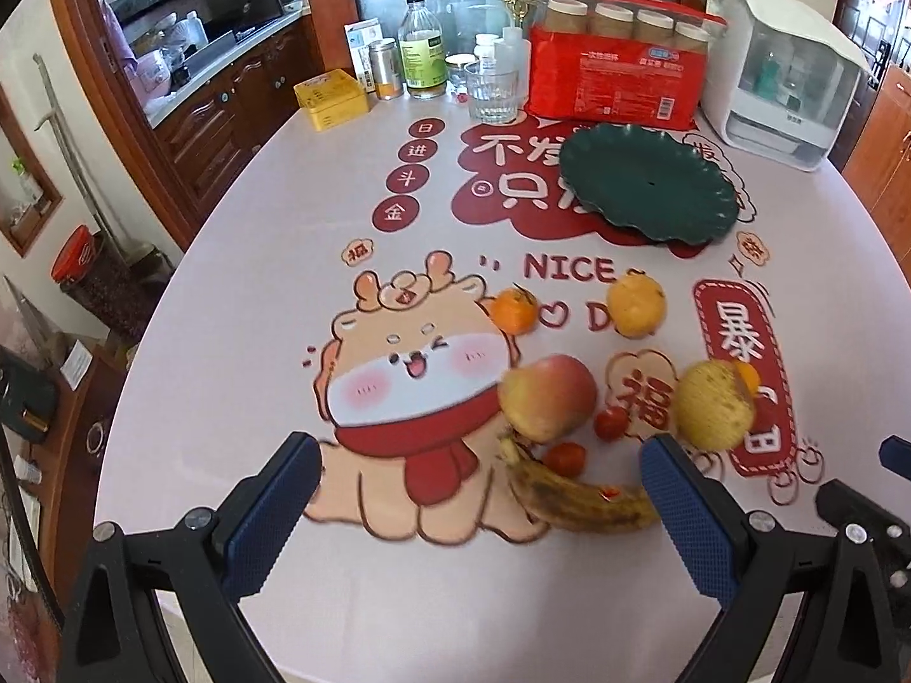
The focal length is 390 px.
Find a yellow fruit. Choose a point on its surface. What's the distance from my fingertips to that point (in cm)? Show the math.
Where the fingertips would meet: pixel (475, 429), depth ≈ 13.1 cm
Yellow fruit: pixel (635, 302), depth ≈ 29.6 cm
Forward = object depth - fingertip depth = 29.6 - 13.1 = 16.5 cm
Right of the fingertips ≈ 12.9 cm
Down from the fingertips ≈ -5.5 cm
Straight-line distance = √(forward² + right² + down²) = √(16.5² + 12.9² + (-5.5)²) = 21.7 cm
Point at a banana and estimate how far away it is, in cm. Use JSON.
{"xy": [565, 502], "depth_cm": 23.1}
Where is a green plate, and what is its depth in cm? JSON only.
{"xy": [653, 184], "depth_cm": 43.8}
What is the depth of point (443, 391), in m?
0.314
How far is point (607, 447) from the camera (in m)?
0.282
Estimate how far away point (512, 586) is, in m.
0.231
